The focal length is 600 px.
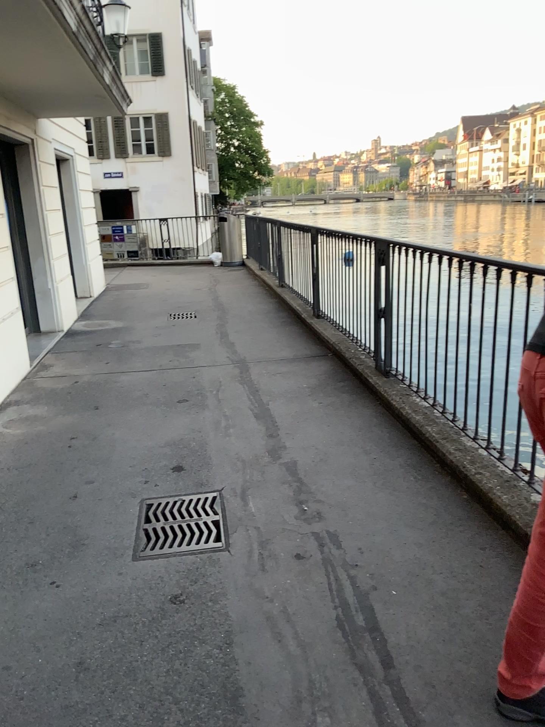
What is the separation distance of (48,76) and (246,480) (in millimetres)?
3484

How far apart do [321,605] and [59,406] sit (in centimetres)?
293

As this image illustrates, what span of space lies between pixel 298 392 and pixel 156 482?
1.63 m

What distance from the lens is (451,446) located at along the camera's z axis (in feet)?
10.5

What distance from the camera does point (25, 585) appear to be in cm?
242

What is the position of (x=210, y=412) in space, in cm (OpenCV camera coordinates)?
(-45, 36, 426)

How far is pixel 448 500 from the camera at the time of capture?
2.95 meters

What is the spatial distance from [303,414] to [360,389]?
2.51 feet

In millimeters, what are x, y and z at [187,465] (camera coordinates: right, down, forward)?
(-494, 597, 3457)

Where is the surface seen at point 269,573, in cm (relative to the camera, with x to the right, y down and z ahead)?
(-2, 86, 244)

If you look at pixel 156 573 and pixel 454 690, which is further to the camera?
pixel 156 573

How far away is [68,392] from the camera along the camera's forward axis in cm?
482

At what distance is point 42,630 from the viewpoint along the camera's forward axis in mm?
2166

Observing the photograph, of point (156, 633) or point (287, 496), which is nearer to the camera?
point (156, 633)

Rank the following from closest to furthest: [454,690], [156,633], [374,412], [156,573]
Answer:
[454,690], [156,633], [156,573], [374,412]

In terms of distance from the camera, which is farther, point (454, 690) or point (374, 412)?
point (374, 412)

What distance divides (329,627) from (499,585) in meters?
0.69

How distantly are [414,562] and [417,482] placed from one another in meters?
0.73

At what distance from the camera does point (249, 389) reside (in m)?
4.70

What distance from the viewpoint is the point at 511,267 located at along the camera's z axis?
272 cm

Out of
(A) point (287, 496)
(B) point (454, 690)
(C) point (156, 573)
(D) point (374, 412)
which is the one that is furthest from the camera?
(D) point (374, 412)

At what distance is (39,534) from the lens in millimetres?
2795

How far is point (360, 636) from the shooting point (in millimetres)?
2062
